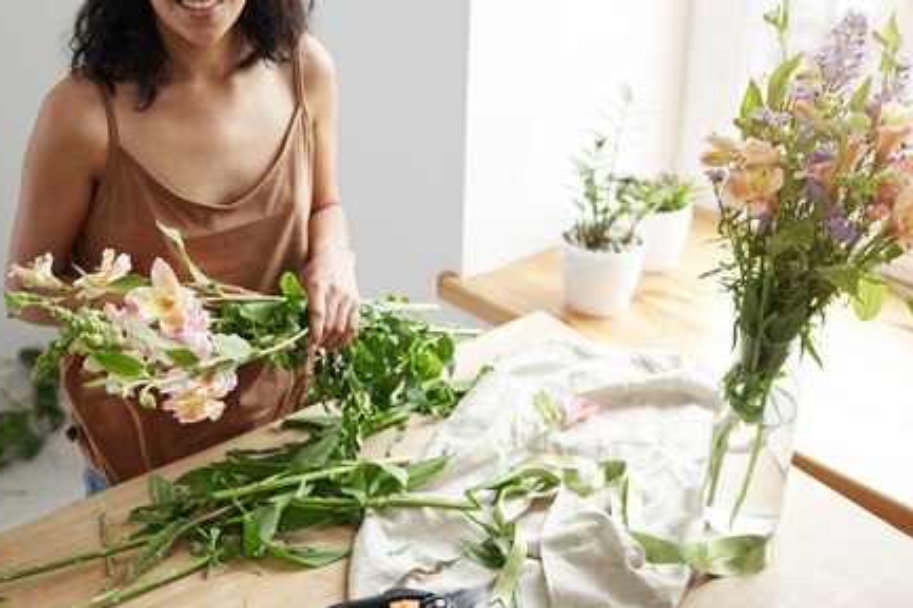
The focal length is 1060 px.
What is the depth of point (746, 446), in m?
0.857
